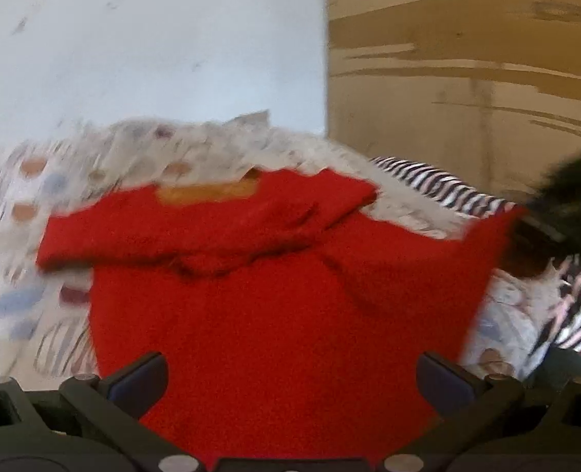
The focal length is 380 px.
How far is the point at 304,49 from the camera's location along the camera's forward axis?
65.22 inches

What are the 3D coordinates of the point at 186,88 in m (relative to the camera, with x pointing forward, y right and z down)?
(1.524, -0.441, -0.636)

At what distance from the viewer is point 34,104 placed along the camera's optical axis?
1276mm

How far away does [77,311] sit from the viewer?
1.069 ft

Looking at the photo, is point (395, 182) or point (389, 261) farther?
point (395, 182)

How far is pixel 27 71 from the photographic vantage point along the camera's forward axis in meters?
1.214

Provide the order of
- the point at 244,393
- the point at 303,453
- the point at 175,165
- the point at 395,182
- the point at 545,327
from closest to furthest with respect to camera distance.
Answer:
the point at 303,453
the point at 244,393
the point at 545,327
the point at 175,165
the point at 395,182

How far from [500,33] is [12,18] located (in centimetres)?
178.5

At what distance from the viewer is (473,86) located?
970 millimetres

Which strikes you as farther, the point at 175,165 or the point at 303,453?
the point at 175,165

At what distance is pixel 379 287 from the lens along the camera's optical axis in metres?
0.334

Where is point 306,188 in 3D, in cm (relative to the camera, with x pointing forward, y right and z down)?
(62.2, 2.6, -7.8)

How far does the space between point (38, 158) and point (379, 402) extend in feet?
2.416

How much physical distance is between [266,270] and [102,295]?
0.536 feet

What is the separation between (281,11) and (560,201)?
66.27 inches

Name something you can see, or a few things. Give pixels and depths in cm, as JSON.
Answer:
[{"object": "red T-shirt", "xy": [288, 307], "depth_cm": 31.7}, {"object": "white wall", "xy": [108, 11], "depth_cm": 127.4}, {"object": "brown wooden panel", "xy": [467, 36], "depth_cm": 93.4}]

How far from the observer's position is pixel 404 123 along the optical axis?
1295 millimetres

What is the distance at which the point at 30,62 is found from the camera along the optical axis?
1.207 metres
